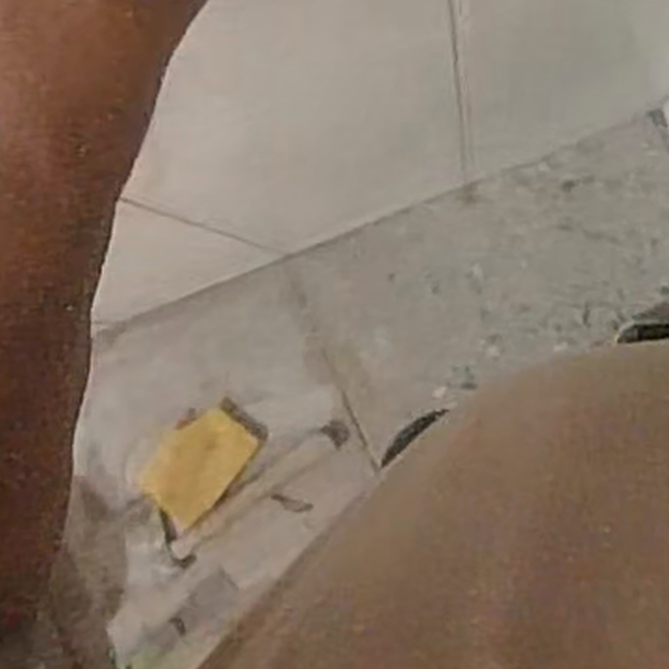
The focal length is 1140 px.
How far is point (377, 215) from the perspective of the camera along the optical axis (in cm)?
137.1

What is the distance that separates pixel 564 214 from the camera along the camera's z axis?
137.0 centimetres

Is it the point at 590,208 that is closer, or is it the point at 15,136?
the point at 15,136

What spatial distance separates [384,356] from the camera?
4.634 ft

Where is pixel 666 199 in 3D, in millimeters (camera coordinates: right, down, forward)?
(382, -157, 1336)

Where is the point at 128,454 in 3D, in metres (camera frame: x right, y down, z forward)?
(-0.261, 0.152, 1.438)

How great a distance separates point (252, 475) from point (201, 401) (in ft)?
0.373

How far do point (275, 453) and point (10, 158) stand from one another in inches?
45.94

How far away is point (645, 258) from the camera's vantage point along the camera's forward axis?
1356mm

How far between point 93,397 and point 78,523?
161mm

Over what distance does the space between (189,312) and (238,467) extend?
0.674 feet

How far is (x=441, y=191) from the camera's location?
1367mm

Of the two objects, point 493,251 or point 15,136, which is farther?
point 493,251

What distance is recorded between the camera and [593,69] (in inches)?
50.46

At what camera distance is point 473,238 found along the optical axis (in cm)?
138.9

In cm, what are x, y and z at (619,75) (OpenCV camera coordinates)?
(31.6, -28.9, 127.8)

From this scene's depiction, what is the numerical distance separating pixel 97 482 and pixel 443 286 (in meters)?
0.501

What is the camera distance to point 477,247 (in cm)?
138.5

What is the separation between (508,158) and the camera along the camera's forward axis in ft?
4.419

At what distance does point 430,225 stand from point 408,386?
200 mm
